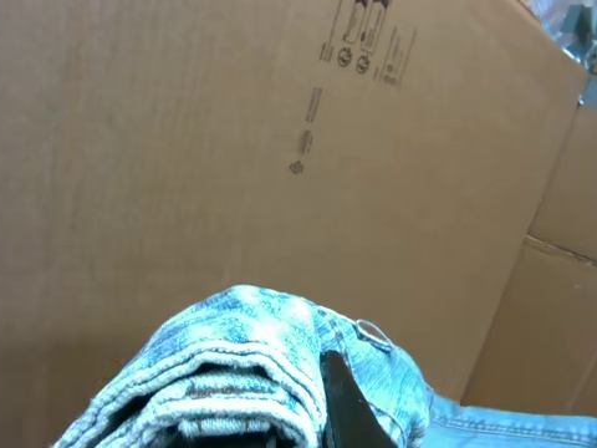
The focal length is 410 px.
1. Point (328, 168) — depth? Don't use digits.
thirty-eight centimetres
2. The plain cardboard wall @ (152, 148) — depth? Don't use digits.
twenty-seven centimetres
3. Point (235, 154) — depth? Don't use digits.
thirty-one centimetres
